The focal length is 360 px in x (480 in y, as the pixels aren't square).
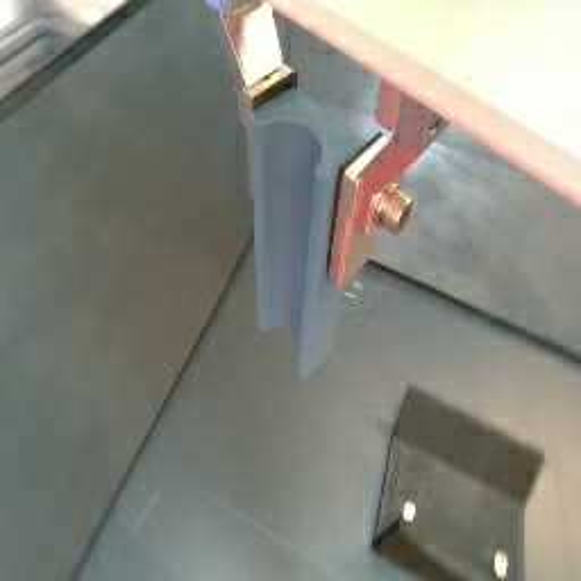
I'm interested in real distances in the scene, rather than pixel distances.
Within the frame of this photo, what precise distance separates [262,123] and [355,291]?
0.303 metres

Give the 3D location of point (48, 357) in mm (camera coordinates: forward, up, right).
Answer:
(268, -37, -179)

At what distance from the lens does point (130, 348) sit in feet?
1.029

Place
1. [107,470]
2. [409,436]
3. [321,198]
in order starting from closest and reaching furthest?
[321,198] → [107,470] → [409,436]

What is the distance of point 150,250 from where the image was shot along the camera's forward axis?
33.6 centimetres

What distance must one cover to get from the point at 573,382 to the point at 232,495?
0.364 metres

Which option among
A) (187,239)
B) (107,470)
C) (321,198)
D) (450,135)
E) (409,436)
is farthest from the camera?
(450,135)

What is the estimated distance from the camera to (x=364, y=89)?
1.351 ft

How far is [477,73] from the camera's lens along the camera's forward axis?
0.066 metres

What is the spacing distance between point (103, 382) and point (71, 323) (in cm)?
4.4

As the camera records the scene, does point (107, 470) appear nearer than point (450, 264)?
Yes

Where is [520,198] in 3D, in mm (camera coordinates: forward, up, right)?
(378, 76, 254)

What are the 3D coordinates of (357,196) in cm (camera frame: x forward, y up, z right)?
(10.7, 2.2, 2.2)

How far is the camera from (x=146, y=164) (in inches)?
13.38

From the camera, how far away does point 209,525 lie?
0.295 m

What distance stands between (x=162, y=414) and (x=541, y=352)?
405mm

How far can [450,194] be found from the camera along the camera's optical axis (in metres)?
0.396

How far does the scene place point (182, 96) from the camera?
1.235 ft

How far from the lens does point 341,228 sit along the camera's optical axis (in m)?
0.118

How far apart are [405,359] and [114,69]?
356mm

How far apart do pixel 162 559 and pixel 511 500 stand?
0.985 ft

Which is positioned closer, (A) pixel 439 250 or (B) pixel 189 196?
(B) pixel 189 196
